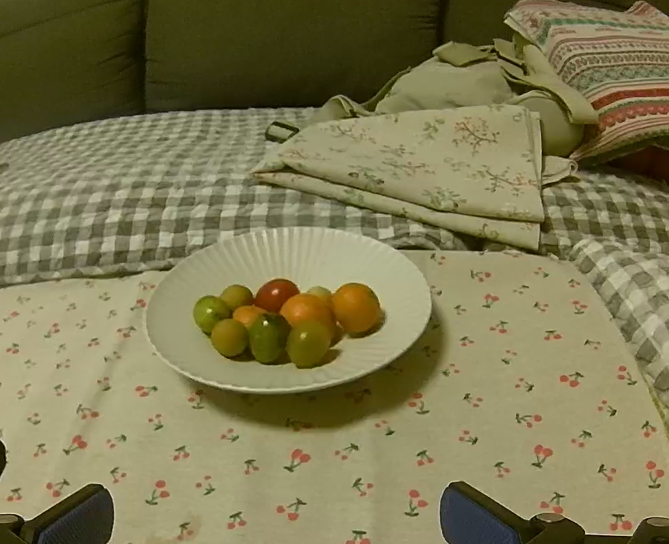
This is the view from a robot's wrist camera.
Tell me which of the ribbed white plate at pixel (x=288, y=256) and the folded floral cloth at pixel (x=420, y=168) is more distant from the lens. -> the folded floral cloth
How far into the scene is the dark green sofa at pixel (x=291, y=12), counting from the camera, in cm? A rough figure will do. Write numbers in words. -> eighty-six centimetres
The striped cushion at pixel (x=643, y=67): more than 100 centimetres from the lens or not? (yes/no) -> no
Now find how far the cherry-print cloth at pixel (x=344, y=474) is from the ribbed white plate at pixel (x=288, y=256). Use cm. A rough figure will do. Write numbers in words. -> twenty-two centimetres
